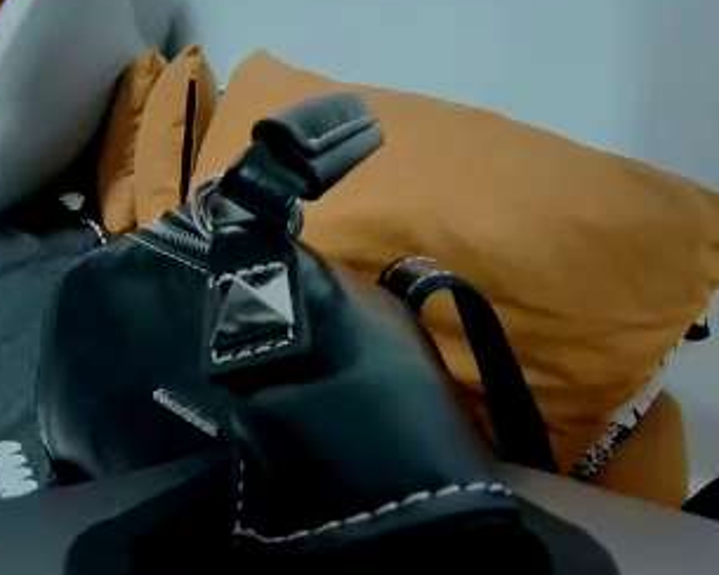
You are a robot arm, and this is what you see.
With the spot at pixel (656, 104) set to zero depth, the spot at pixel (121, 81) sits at 272 mm.
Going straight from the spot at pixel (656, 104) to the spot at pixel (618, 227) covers 175 mm.
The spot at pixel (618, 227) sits 155 mm from the camera.
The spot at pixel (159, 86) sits 453 mm from the camera.
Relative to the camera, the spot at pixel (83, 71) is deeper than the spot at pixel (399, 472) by 352 mm.
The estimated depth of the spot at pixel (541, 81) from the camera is 274 mm.
